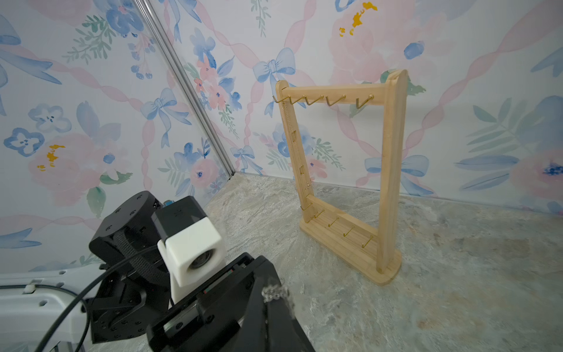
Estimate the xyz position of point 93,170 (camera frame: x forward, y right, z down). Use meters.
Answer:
(0.587, -0.523, -0.015)

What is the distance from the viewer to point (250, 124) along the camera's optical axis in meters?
0.737

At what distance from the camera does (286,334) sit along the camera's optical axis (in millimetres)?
62

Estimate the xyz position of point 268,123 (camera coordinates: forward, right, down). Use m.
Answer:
(0.686, -0.003, -0.171)

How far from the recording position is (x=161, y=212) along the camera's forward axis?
134 mm

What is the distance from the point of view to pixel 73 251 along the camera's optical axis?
1.880 feet

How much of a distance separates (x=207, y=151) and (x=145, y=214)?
73.3 cm

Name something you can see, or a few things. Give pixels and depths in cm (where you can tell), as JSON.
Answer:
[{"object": "silver chain necklace", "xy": [276, 294]}, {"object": "jewelry display stand", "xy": [392, 170], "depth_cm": 28.2}, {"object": "thin gold necklace", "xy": [290, 127]}]

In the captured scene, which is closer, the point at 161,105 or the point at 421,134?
the point at 421,134

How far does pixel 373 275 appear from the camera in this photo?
411mm

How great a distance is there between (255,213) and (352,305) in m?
0.390

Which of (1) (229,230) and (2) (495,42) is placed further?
(1) (229,230)

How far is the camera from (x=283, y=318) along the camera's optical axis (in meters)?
0.068

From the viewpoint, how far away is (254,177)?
0.862 m

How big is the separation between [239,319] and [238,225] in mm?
499

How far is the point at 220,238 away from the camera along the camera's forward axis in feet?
0.458

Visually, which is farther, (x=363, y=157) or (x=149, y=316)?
(x=363, y=157)

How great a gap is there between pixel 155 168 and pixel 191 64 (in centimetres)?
37.7
